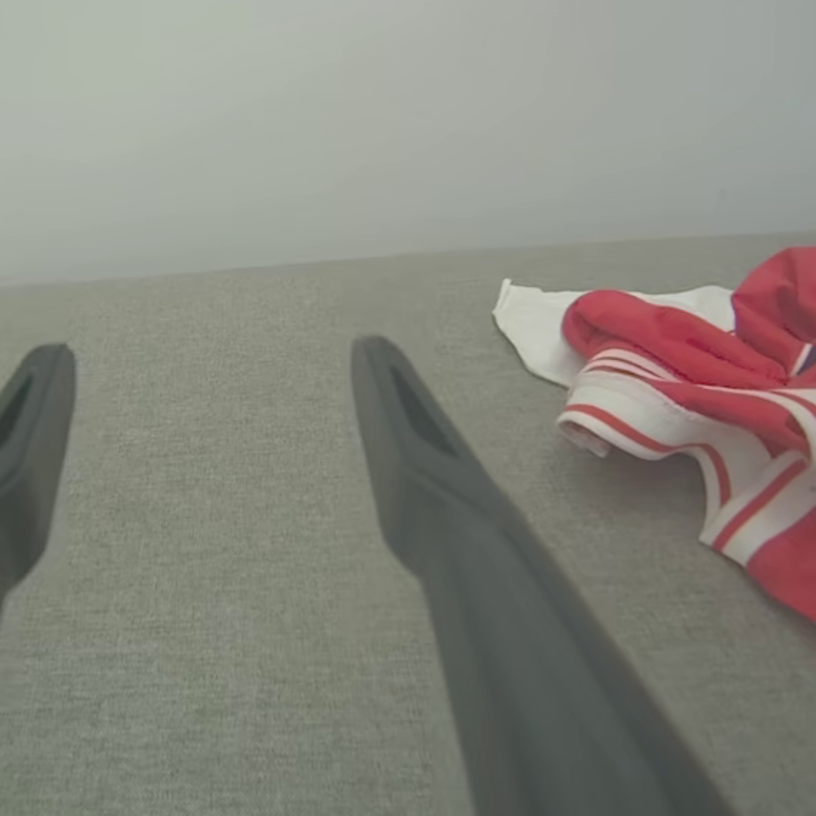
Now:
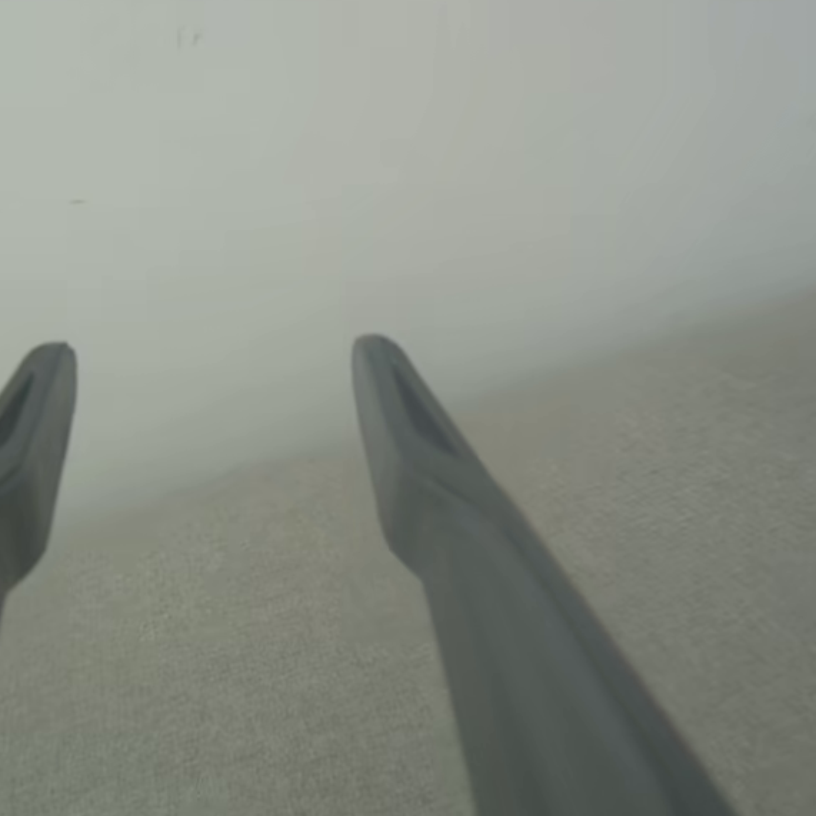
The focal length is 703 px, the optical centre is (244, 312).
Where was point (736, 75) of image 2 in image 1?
out of view
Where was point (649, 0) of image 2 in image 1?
out of view
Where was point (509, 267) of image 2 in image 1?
[645, 141]
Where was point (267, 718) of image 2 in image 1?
[336, 384]
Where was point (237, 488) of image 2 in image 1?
[342, 260]
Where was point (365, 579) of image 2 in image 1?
[437, 323]
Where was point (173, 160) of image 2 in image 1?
out of view
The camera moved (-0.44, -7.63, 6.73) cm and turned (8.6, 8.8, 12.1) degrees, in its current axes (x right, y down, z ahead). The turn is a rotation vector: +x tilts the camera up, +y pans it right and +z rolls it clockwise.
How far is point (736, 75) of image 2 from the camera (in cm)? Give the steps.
Match in image 1: out of view, so can't triangulate
Depth ≈ 59.1 cm
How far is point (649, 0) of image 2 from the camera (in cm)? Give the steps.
Match in image 1: out of view, so can't triangulate
Depth ≈ 55.5 cm
